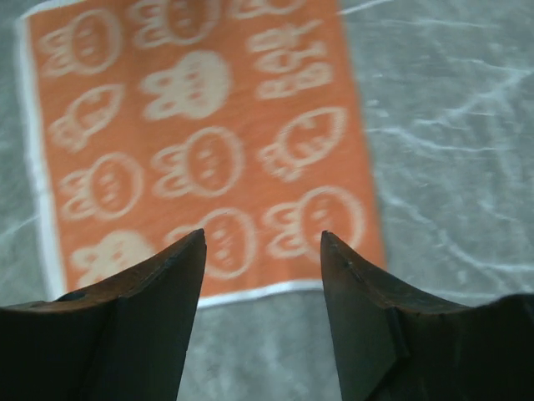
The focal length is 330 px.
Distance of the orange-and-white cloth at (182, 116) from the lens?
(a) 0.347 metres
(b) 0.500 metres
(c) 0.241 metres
(c)
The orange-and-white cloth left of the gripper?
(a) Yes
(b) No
(a)
